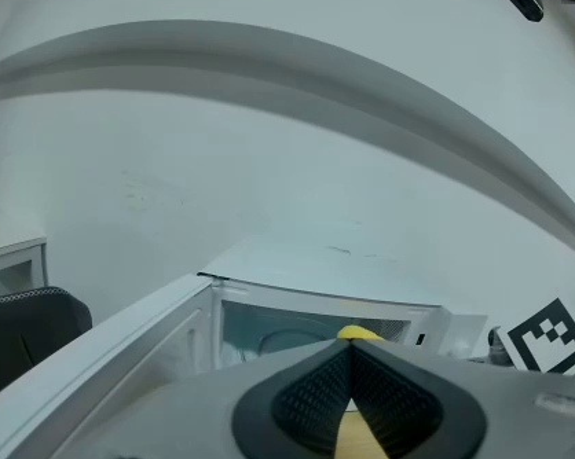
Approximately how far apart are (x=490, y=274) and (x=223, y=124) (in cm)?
113.6

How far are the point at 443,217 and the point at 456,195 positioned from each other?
0.10 metres

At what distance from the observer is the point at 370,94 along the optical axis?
55.9 centimetres

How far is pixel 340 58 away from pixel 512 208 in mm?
898

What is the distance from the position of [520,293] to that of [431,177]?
0.81m

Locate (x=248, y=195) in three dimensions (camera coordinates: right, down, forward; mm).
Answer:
(-114, -97, 610)

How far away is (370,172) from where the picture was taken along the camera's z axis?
0.59 meters

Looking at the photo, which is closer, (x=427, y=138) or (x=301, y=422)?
(x=301, y=422)

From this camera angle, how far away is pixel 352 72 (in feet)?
1.60

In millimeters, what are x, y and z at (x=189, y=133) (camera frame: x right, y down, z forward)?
(-307, -286, 608)

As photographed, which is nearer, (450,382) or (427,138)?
(450,382)

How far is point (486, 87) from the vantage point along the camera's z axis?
1.242ft

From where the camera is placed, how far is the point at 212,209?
2.020ft

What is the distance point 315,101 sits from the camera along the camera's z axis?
1.916 feet

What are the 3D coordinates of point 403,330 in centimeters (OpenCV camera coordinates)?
(18.0, 16.5, 27.4)

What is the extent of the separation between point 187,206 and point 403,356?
0.66 metres

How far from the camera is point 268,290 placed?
25.9cm

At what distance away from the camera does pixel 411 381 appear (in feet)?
0.18

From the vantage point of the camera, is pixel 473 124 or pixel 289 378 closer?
pixel 289 378

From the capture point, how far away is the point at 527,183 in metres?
0.53

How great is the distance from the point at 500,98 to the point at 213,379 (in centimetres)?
88.8
